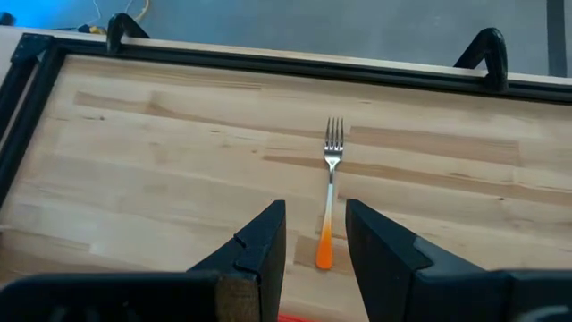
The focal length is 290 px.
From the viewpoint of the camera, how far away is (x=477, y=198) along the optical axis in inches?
15.00

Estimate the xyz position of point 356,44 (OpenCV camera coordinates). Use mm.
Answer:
(337, -600, 1472)

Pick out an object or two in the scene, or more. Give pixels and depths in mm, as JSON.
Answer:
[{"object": "fork", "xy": [328, 197], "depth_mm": 402}]

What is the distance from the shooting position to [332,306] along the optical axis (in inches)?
14.43

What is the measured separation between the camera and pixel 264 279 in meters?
0.060

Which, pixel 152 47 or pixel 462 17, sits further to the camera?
pixel 462 17

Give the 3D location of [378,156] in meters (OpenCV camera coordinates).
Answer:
(0.125, -0.009, 0.411)

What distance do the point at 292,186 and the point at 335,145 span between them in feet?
0.281

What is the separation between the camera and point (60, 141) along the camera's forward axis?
480 millimetres

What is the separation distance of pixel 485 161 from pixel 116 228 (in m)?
0.534

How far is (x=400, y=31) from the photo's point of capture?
4.789ft

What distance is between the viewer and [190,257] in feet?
1.322

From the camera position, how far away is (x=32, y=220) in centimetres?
44.6

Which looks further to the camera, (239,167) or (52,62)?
(52,62)

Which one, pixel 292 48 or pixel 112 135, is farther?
pixel 292 48

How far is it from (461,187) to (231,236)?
1.048 ft

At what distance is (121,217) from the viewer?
0.430 metres

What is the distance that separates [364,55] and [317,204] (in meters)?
1.245
